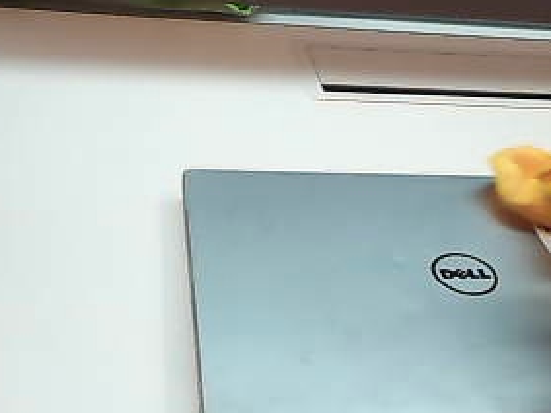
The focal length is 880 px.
> Of the two, pixel (322, 47) and the lid near (355, 293), which one is farther back?
pixel (322, 47)
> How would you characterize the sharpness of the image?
Somewhat soft and slightly blurry.
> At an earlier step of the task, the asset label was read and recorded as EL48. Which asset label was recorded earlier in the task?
The recorded asset label was EL48.
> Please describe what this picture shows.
A closed silver Dell laptop lies on a white surface, with a yellow-orange object at the right edge and part of a dark, screen-like object along the top.
> Does pixel (57, 149) sit beyond the 30 in mark from the camera?
no
> Could you check which is nearer to the camera, pixel (24, 330) or pixel (170, 32)?
pixel (24, 330)
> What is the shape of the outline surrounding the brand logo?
The outline surrounding the logo is an oval.
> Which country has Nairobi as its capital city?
Kenya.
